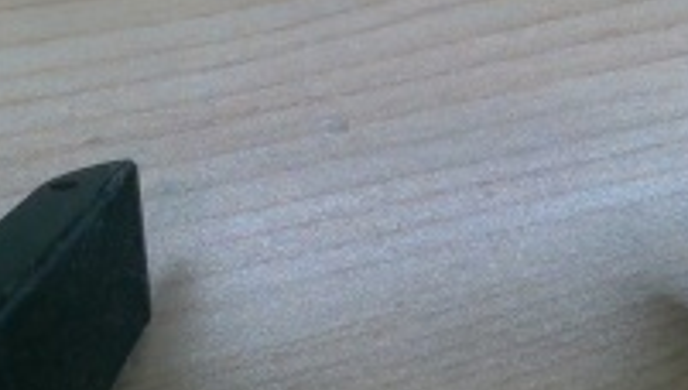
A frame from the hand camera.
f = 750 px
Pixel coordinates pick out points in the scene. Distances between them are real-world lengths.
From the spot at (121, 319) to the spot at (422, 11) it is 80 mm.
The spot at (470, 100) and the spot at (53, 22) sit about 75 mm from each other.
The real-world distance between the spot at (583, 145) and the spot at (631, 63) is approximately 20 mm.
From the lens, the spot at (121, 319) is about 86 mm away.
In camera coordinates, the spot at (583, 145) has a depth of 126 mm.
